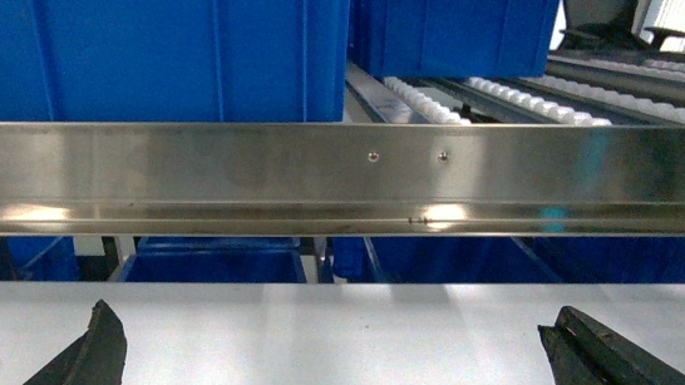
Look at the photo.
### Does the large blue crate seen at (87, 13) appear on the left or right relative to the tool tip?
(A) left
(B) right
A

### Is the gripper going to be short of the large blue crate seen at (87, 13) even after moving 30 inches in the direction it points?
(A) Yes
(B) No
B

